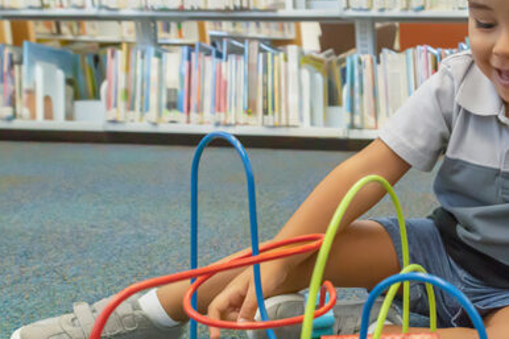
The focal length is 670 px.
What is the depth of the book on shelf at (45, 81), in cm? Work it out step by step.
Edge pixels: (48, 45), (48, 120)
True size ≈ 27.8 cm
Size in pixels = 120 - 45 = 75 px
Distance = focal length · true size / size in pixels = 670 · 27.8 / 75 = 248.3 cm
